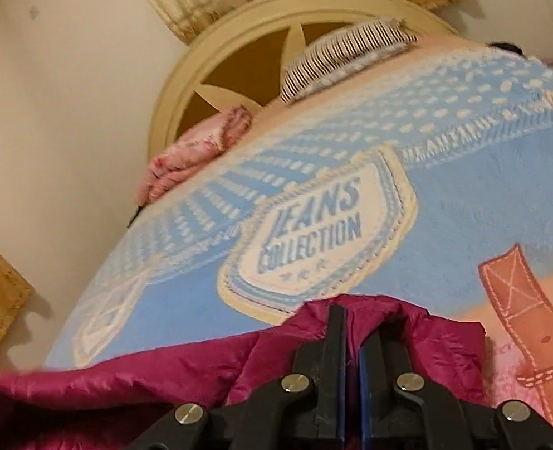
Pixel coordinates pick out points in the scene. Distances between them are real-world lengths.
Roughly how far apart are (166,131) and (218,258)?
1.513 m

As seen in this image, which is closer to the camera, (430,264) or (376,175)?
(430,264)

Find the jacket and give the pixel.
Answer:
(432, 343)

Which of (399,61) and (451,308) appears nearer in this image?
(451,308)

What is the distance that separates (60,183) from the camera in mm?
2034

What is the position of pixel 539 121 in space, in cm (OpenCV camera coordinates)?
(37.7, -15.8, 37.8)

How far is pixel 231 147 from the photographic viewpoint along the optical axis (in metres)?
1.388

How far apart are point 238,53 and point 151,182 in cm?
76.7

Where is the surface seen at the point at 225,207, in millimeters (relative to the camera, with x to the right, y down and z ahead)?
(-123, -42, 823)

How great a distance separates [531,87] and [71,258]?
7.761 ft

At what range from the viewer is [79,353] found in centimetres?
72.1

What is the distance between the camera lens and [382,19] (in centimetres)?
129.7

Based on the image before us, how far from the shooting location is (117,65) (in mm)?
1799

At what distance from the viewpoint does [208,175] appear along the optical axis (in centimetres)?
122.2

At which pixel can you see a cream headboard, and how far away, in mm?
(254,48), 1567 mm

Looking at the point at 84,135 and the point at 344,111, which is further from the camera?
the point at 84,135

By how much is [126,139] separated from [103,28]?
0.742m

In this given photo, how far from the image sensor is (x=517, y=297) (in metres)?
0.227

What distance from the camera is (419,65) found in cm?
90.4
